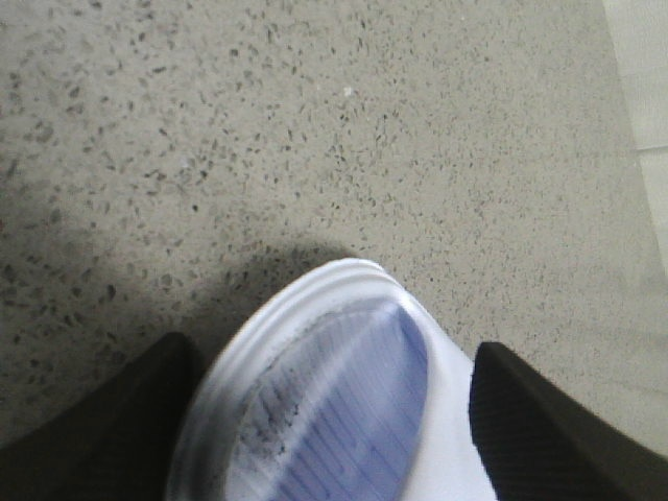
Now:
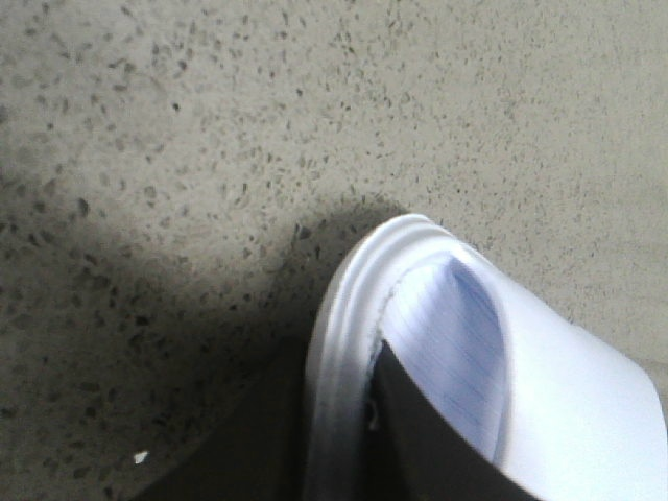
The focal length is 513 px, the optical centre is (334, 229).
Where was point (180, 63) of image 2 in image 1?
[200, 172]
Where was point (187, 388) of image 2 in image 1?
moved
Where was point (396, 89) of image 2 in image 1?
[379, 191]
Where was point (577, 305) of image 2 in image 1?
hidden
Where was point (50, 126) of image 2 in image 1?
[91, 225]
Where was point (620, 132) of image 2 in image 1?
[581, 227]
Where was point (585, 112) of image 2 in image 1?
[548, 209]
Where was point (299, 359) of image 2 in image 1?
on the gripper
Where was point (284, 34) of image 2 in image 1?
[287, 147]
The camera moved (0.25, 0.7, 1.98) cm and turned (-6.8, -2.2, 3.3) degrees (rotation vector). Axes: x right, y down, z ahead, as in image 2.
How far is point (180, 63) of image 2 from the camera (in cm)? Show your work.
Match in image 1: (200, 172)
Lens distortion: small
With the camera's turn undone = (200, 172) rotated by (6.8, 2.2, -3.3) degrees = (214, 118)
Parallax in y = 118 - 63 = 55 px
Pixels from centre = 118 - 229 = -111 px
Depth = (focal length * move down - pixels from centre * move ahead) / parallax = (513 * 0.7 - (-111) * 1.98) / 55 = (359.1 - (-219.78)) / 55 = 578.88 / 55 = 10.5 cm
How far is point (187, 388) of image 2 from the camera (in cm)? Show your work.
Match in image 1: it moved, so can't triangulate
Estimated depth: about 11.5 cm
